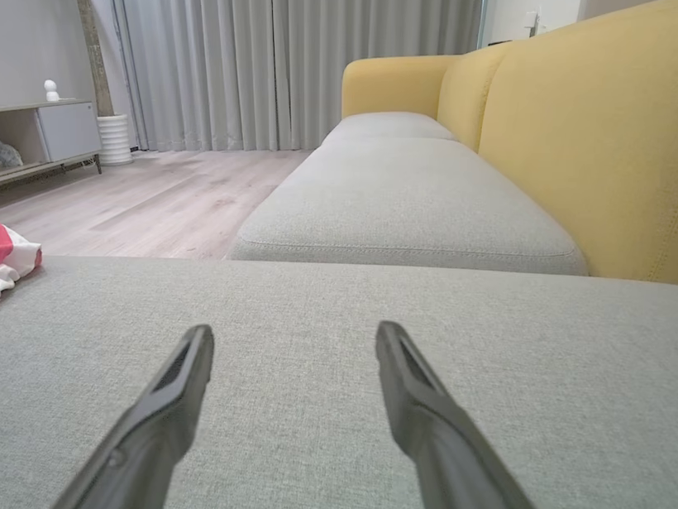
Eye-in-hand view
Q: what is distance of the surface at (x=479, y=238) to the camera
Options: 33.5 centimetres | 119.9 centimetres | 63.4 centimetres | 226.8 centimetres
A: 63.4 centimetres
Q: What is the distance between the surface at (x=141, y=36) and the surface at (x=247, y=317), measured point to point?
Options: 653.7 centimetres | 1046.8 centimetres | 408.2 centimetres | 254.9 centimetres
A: 408.2 centimetres
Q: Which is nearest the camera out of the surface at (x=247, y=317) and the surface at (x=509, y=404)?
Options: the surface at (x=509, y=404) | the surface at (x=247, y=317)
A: the surface at (x=509, y=404)
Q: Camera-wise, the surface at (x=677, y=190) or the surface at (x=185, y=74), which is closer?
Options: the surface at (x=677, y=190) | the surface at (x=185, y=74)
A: the surface at (x=677, y=190)
